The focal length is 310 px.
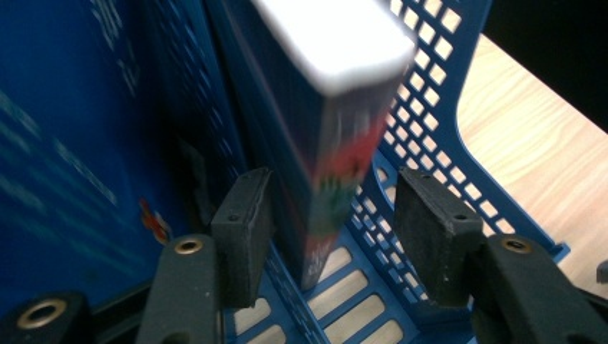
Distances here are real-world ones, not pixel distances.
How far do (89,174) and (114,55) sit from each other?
0.077 meters

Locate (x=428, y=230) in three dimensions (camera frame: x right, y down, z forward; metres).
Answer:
(0.032, 0.015, 0.080)

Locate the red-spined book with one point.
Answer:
(337, 164)

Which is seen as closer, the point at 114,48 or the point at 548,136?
the point at 114,48

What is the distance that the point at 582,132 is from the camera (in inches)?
15.47

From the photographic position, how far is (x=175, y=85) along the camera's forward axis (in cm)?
21.5

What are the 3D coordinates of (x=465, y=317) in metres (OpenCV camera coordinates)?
(0.107, 0.097, 0.206)

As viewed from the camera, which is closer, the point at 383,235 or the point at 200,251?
the point at 200,251

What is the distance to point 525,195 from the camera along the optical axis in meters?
0.335

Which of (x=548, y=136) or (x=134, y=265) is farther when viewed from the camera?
(x=548, y=136)

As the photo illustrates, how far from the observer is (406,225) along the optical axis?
9.3cm

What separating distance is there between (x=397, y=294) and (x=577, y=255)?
200mm

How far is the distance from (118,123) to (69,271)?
85 millimetres

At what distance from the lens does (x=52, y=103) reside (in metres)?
0.078

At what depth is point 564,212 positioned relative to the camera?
1.084 ft

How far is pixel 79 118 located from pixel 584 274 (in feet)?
1.350

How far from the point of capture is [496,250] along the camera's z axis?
0.215ft

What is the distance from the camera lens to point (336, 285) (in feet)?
0.863
